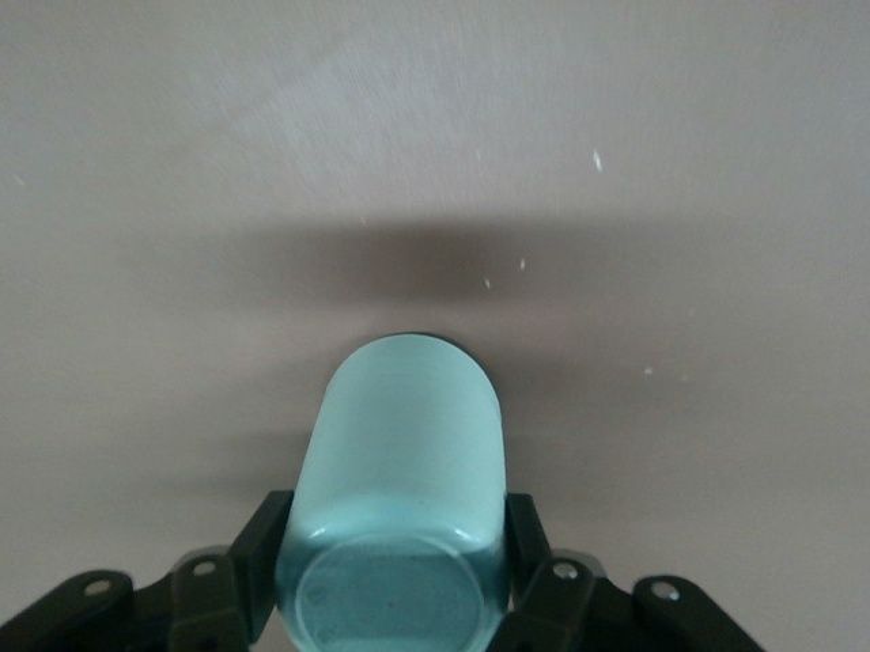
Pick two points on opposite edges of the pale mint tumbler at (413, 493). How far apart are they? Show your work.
Real span ≈ 5.6 cm
Opposite edges: (297, 493), (505, 493)
Span in the image = 505 − 297 = 208 px
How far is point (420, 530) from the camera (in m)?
0.118
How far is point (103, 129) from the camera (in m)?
0.176
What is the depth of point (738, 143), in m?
0.177
